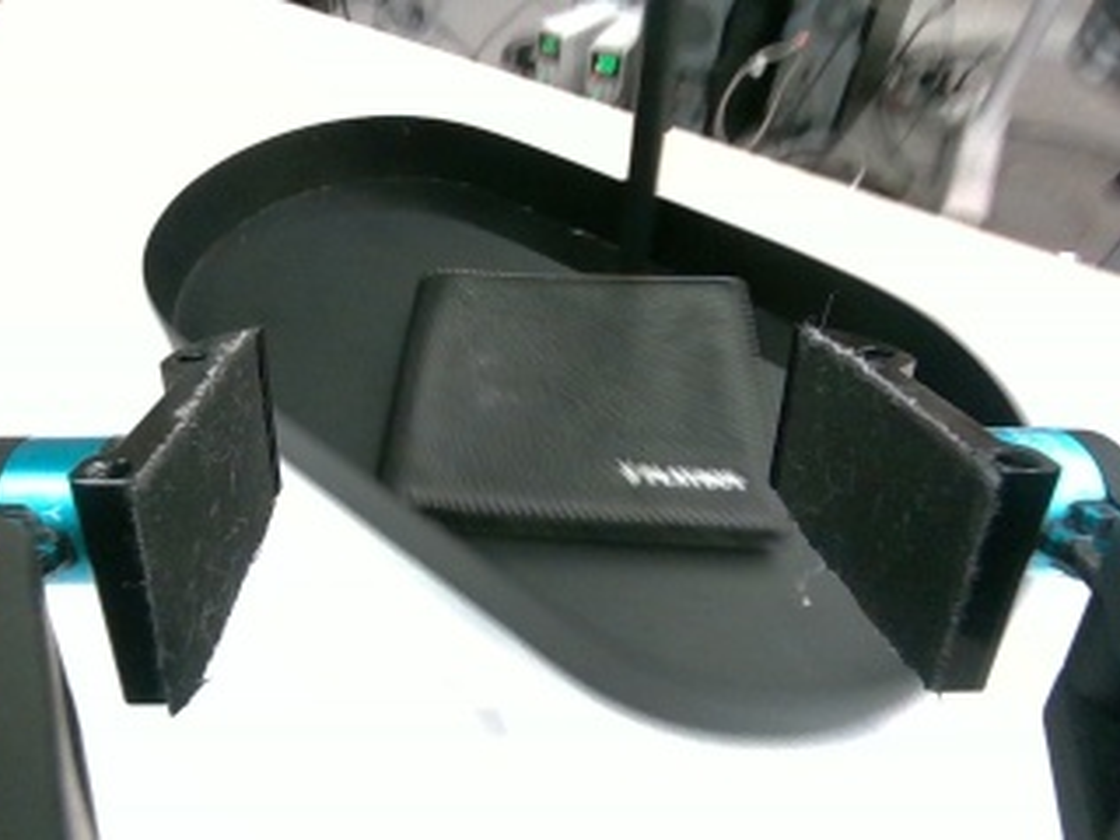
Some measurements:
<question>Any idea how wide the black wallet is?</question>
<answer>4.3 inches</answer>
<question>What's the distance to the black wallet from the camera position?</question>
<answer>8.7 inches</answer>
